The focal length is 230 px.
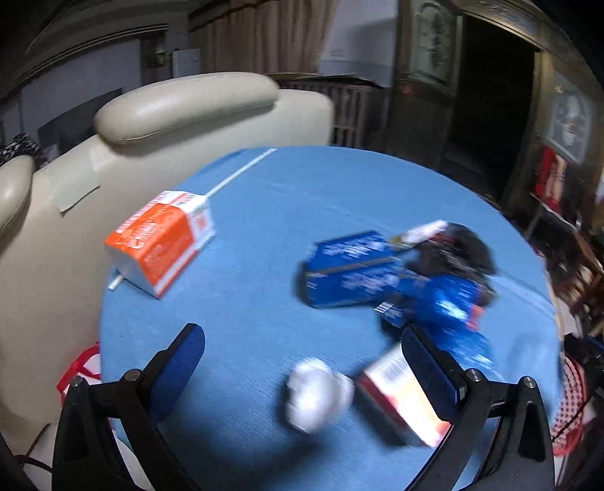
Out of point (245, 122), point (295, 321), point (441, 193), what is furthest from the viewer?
point (245, 122)

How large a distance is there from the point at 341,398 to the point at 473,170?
3.970m

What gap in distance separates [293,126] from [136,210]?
0.573m

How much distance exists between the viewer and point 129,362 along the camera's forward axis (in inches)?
7.00

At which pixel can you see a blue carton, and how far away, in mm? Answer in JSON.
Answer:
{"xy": [349, 270], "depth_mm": 227}

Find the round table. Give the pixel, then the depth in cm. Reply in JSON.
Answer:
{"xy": [339, 189], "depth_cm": 45.8}

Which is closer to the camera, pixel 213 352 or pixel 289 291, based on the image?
pixel 213 352

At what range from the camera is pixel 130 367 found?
0.570 feet

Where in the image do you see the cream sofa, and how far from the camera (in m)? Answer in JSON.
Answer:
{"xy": [181, 105], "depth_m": 0.364}

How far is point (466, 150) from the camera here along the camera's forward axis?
260.7 cm

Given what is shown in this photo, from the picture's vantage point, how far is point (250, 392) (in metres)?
0.178

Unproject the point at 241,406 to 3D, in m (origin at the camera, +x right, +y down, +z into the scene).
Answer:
(-0.051, 0.127, 0.166)

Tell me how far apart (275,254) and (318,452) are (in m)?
0.238

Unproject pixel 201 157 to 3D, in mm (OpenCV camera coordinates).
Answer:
(-250, -255, 502)

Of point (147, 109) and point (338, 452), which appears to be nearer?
point (338, 452)

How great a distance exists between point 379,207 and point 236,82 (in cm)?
47.6

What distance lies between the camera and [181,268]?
267 mm

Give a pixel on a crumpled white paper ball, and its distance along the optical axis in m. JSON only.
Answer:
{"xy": [315, 394], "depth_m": 0.141}

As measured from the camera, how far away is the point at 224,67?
2.642m

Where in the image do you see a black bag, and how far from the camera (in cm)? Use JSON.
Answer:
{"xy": [452, 247], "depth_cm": 24.6}

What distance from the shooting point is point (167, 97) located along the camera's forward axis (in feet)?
1.099

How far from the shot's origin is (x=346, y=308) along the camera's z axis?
250 mm
